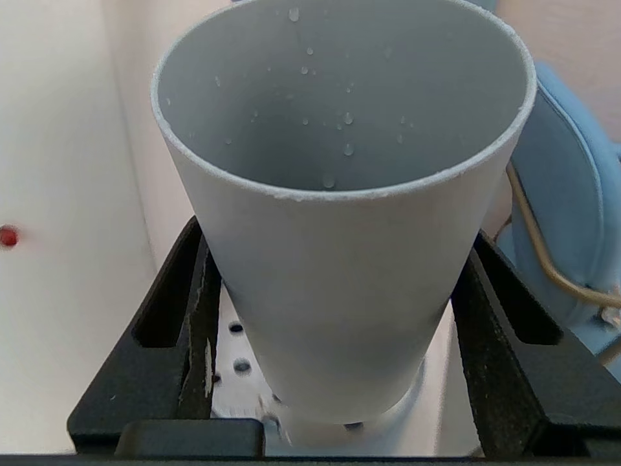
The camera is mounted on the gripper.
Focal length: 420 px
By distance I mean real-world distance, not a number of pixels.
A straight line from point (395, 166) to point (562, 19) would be 113.6 centimetres long.
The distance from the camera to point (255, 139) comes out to 13.5 centimetres.
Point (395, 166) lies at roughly 14.1 centimetres from the camera.
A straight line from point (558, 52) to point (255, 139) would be 116.7 centimetres long.
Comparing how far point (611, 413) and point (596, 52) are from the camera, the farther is point (596, 52).
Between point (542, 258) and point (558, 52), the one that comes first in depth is point (542, 258).
